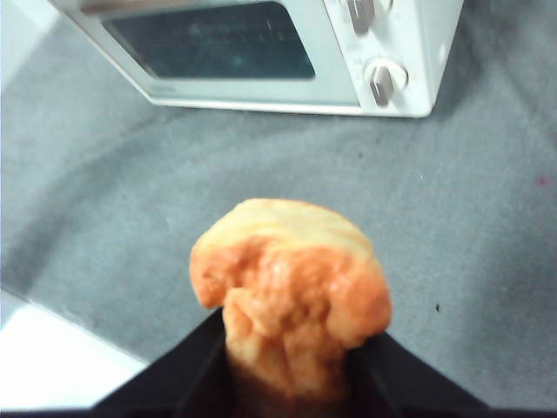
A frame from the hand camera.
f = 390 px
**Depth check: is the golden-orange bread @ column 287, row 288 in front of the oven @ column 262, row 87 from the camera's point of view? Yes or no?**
Yes.

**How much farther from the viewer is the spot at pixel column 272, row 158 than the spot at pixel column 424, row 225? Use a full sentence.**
The spot at pixel column 272, row 158 is more remote from the camera than the spot at pixel column 424, row 225 by 100 mm.

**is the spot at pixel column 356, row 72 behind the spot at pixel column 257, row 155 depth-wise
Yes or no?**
No.

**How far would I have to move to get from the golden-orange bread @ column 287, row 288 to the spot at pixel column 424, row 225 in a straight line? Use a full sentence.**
The vector from the golden-orange bread @ column 287, row 288 to the spot at pixel column 424, row 225 has a length of 282 mm.

